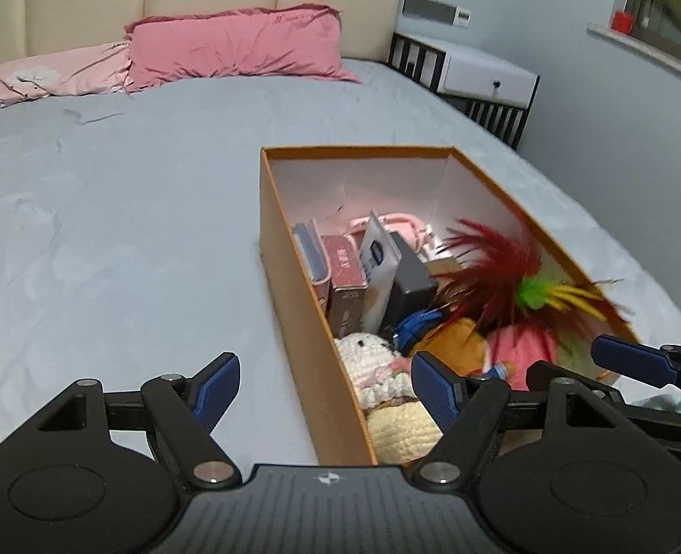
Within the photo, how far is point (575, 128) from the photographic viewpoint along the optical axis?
1.273 meters

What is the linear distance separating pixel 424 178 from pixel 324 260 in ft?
0.728

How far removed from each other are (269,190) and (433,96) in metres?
0.971

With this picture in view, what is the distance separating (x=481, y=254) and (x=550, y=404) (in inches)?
10.82

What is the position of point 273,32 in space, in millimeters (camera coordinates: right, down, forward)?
(-210, -780, 1039)

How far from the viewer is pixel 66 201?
1.473 ft

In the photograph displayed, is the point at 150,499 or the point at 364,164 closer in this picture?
the point at 150,499

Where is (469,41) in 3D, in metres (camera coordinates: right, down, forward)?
(0.621, -1.101, 1.490)

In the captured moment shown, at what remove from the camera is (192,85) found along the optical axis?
35.03 inches

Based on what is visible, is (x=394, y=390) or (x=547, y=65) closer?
(x=394, y=390)

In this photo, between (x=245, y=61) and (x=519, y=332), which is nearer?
(x=519, y=332)

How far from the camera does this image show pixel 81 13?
34.29 inches

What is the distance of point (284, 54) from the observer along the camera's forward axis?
3.332 feet

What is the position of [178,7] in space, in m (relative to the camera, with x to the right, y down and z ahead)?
(-0.557, -0.934, 1.006)

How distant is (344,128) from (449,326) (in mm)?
574

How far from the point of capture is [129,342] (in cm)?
30.7

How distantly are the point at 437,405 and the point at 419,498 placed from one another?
0.196 feet

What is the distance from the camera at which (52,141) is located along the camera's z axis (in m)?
0.589

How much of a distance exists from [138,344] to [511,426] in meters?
0.315

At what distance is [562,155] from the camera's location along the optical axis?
1.363 m

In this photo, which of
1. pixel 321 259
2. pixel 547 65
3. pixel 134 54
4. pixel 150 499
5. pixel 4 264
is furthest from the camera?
pixel 547 65

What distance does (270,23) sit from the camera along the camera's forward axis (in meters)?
1.058

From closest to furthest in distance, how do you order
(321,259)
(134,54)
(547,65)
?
1. (321,259)
2. (134,54)
3. (547,65)
